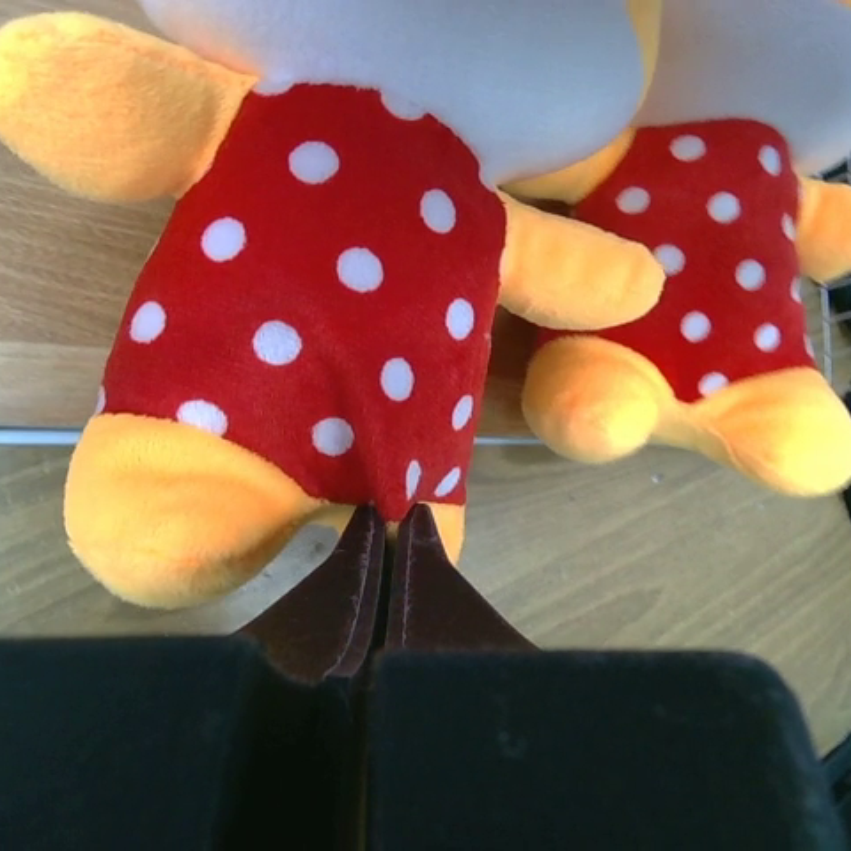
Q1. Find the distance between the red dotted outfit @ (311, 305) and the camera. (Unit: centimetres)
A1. 12.0 cm

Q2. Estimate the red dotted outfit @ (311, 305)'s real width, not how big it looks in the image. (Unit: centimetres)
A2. 6.7 cm

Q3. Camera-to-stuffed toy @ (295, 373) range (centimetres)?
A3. 12.0 cm

